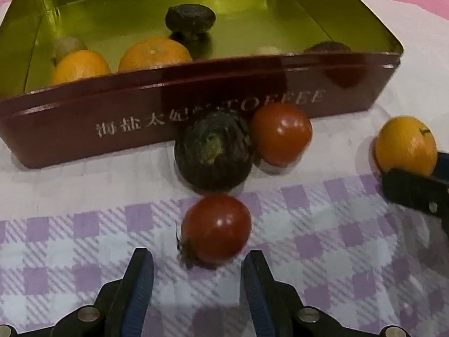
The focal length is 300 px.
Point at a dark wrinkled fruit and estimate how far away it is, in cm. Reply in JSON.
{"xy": [214, 152], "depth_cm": 13.1}
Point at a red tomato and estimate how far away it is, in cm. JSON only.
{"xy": [216, 230], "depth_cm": 11.5}
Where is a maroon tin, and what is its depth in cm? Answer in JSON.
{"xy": [147, 113], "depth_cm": 13.5}
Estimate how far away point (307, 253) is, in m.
0.132
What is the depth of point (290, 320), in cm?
7.6
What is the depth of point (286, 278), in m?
0.126
